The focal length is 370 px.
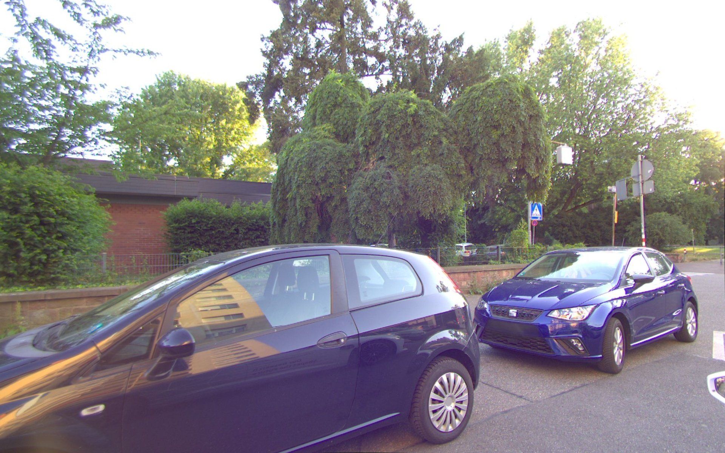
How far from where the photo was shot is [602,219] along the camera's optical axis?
28.9 meters

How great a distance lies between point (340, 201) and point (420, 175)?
2.43 m

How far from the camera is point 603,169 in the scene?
102ft

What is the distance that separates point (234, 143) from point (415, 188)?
4073 cm

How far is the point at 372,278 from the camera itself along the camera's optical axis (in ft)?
13.1

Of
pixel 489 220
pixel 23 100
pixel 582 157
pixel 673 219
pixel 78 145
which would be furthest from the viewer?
pixel 489 220

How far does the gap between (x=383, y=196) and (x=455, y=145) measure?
236cm

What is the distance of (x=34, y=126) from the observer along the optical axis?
27.0 ft

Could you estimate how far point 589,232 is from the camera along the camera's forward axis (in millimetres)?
29013

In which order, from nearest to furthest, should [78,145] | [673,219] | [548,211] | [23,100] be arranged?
1. [23,100]
2. [78,145]
3. [673,219]
4. [548,211]

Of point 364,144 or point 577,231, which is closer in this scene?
point 364,144

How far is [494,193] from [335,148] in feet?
107

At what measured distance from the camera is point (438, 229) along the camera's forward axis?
11.6 meters

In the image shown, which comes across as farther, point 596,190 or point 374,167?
point 596,190

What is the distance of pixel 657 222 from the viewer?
24.3 m

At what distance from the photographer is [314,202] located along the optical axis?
1049 centimetres

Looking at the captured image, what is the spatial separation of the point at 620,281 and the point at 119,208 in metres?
16.4

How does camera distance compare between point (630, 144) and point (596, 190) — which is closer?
point (630, 144)

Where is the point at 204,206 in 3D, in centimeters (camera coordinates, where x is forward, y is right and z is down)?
(1401, -605, -83)

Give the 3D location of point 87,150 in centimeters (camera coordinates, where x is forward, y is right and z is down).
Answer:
(916, -683, -187)

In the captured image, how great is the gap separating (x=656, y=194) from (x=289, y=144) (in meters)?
31.4

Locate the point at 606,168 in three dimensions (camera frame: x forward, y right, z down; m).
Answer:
(29.88, 19.38, -4.73)

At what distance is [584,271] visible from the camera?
20.0 ft
